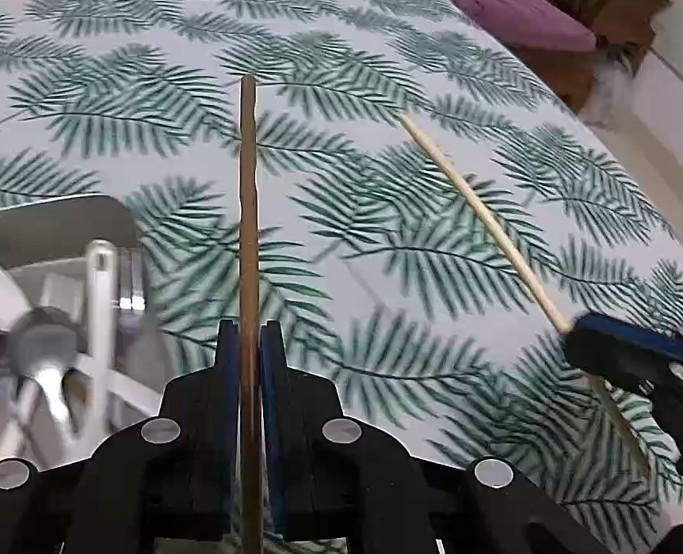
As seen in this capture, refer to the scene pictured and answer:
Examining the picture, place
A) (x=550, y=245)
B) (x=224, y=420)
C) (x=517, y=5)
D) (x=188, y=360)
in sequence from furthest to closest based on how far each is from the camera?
(x=517, y=5) → (x=550, y=245) → (x=188, y=360) → (x=224, y=420)

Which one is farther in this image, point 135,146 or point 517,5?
point 517,5

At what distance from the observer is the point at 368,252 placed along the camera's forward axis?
340 millimetres

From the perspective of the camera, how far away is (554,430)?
0.962ft

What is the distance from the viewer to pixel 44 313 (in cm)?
23.6

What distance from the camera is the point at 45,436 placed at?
0.21m

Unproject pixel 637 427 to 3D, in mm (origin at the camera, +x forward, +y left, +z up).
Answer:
(307, -227, -118)

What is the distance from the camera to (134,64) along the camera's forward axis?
40.0 centimetres

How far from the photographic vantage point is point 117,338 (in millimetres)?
254

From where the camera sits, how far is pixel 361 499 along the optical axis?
0.07 metres

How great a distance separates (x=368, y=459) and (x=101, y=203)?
227 mm

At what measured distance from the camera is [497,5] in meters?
0.97

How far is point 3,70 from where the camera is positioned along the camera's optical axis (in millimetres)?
363

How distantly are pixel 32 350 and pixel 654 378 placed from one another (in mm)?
283

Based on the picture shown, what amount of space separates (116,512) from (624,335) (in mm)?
174

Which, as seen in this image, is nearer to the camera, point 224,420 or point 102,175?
point 224,420

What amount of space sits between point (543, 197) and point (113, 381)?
0.39 m

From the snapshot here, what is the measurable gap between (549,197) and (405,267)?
191mm

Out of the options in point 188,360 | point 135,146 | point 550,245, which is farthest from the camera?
point 550,245

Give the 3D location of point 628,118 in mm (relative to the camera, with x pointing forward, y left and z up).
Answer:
(1641, -1185, 575)

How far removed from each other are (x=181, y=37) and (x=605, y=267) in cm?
48.2

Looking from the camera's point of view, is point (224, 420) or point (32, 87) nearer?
point (224, 420)

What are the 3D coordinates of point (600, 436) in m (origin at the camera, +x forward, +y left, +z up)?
(0.297, -0.186, -0.115)
